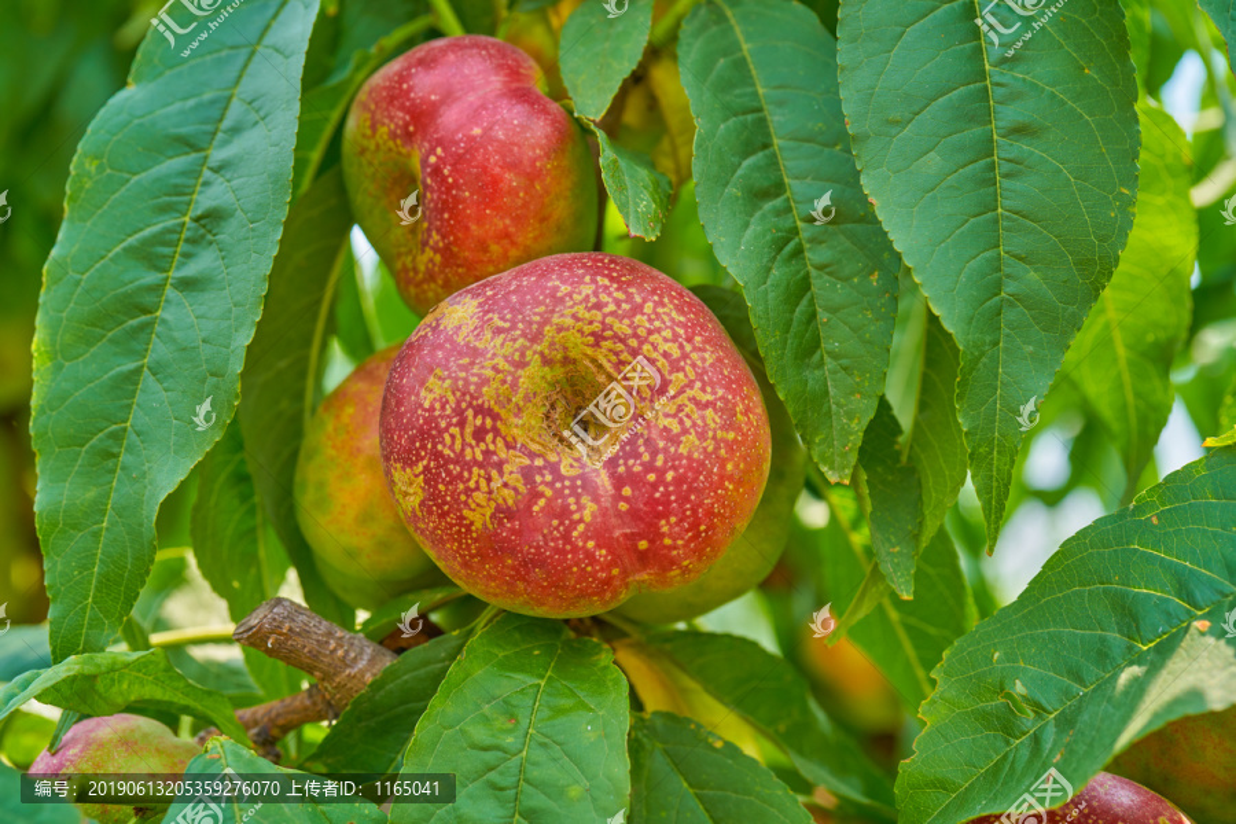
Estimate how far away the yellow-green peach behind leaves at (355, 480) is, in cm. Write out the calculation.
Edge pixels: (341, 382), (385, 602)
True size ≈ 4.2 cm
Size in pixels = √((385 − 341)² + (602 − 382)²) = 224 px
Focal length ≈ 3820 px
Depth = focal length × true size / size in pixels = 3820 × 4.2 / 224 = 71.6 cm
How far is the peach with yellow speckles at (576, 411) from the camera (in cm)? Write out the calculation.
Edge pixels: (379, 433), (769, 433)
True size ≈ 6.8 cm
Size in pixels = 769 − 379 = 390 px
Depth = focal length × true size / size in pixels = 3820 × 6.8 / 390 = 66.6 cm
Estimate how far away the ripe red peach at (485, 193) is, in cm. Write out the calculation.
Edge pixels: (418, 46), (506, 270)
True size ≈ 4.4 cm
Size in pixels = √((506 − 418)² + (270 − 46)²) = 241 px
Depth = focal length × true size / size in pixels = 3820 × 4.4 / 241 = 69.7 cm
